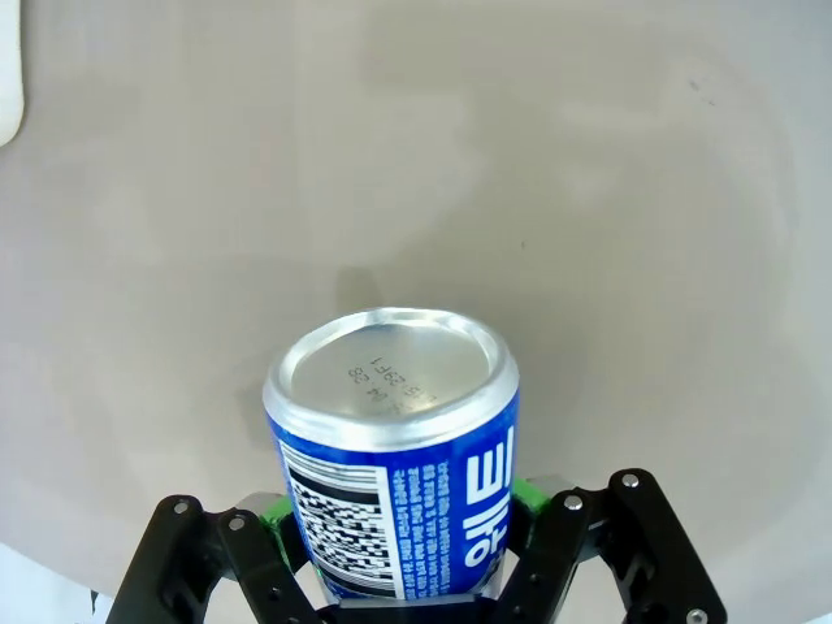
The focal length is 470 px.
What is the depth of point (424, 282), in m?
0.14
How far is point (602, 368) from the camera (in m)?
0.15
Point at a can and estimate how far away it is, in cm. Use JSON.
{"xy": [391, 402], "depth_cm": 8.5}
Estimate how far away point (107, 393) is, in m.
0.18
